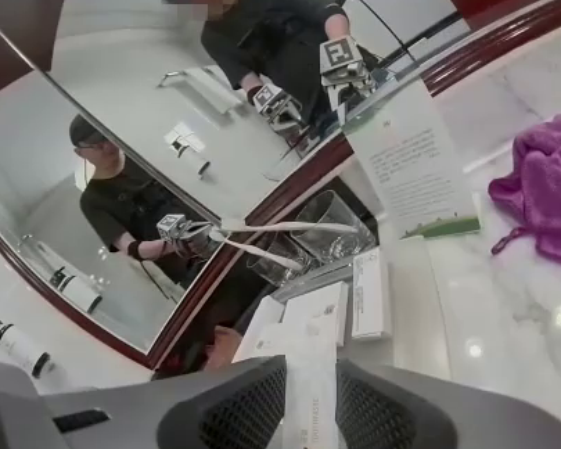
### Please tell me whether point [441, 86] or point [463, 308] is farther from the camera. Reply in plain English.
Depth comparison of point [441, 86] and point [463, 308]: the farther is point [441, 86].

### the camera and point [428, 324] more than 50 mm apart?
yes

### Check: point [180, 348] nearer than 1000 mm to camera?
yes

### How far do you reckon point [180, 348] is from point [214, 330]? Reply in plain English.
Going straight from point [180, 348] to point [214, 330] covers 97 mm.

### Point [214, 330] and point [452, 336]: which is further from the camera? Reply in plain English.
Of point [214, 330] and point [452, 336], the one farther from the camera is point [214, 330].

